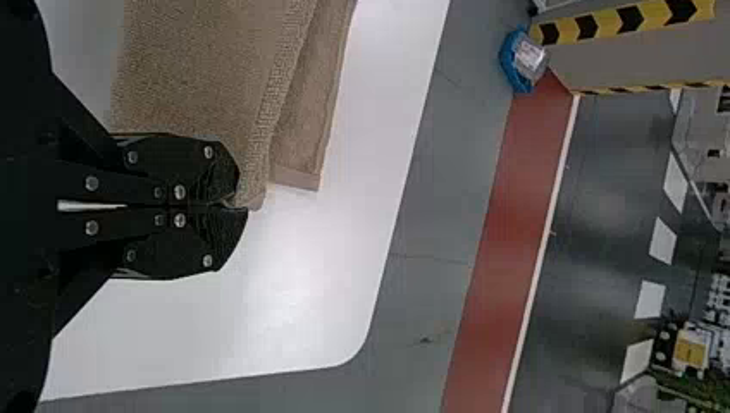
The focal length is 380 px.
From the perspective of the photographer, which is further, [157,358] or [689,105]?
[689,105]

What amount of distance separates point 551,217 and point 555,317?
3.120 ft

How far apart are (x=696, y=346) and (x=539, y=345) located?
5.546 m

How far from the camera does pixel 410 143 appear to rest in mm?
428

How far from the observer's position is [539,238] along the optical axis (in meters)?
2.660

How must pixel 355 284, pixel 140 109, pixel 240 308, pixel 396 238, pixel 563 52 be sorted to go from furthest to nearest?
1. pixel 563 52
2. pixel 396 238
3. pixel 355 284
4. pixel 240 308
5. pixel 140 109

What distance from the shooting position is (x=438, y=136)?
1.710m

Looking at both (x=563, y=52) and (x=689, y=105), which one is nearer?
(x=563, y=52)

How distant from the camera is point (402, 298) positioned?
5.591ft

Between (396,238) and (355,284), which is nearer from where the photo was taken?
(355,284)

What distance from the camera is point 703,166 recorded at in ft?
21.189

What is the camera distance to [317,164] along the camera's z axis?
336 mm

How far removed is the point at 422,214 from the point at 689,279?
33.880 ft

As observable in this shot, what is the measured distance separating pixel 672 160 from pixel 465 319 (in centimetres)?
534.9

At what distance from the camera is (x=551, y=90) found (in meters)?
2.456

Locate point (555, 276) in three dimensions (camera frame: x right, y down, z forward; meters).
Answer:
(1.475, 0.569, 2.973)

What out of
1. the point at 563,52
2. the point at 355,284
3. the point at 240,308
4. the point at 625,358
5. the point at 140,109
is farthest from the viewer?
the point at 625,358

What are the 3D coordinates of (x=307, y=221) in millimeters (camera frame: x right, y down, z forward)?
(-59, 15, 350)

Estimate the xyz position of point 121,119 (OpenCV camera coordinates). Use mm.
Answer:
(-163, -56, 242)

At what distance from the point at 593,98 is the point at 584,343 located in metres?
2.477

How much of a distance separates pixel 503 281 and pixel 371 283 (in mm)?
2178

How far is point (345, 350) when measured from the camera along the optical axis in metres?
0.405

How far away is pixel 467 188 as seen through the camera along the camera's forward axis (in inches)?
76.24
